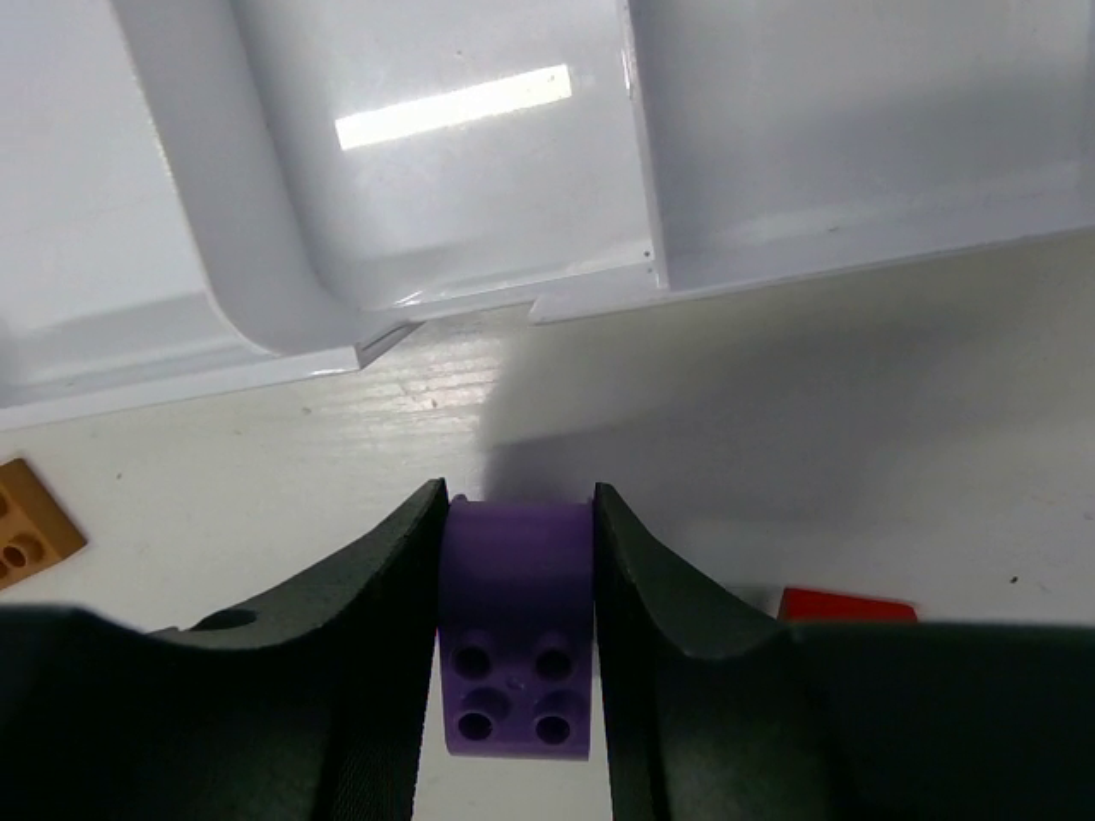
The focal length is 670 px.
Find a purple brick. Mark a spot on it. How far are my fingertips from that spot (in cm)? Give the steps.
Where the fingertips would meet: pixel (518, 494), depth ≈ 14.9 cm
Purple brick: pixel (515, 631), depth ≈ 13.0 cm
Forward = object depth − fingertip depth = 13.0 − 14.9 = -1.9 cm
Right of the fingertips ≈ 0.0 cm
Down from the fingertips ≈ 2.5 cm
Total distance = √(forward² + right² + down²) = √((-1.9)² + 0.0² + 2.5²) = 3.1 cm
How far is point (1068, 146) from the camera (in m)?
0.121
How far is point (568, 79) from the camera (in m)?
0.130
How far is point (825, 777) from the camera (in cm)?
3.3
